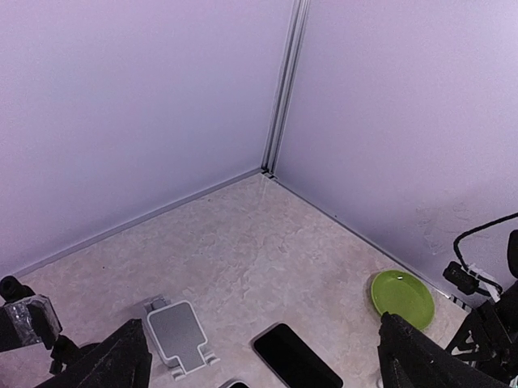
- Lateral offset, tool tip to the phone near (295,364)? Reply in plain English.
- Measured left/right from the fingertips, the phone near (295,364) sits 5.4 cm right.
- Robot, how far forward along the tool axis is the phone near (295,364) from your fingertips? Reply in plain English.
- The fingertips would come level with the phone near (295,364) after a forward move of 16.5 cm.
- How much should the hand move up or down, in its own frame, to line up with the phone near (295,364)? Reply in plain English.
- The up/down offset of the phone near (295,364) from the tool axis, in the gripper's own frame, is 31.0 cm down.
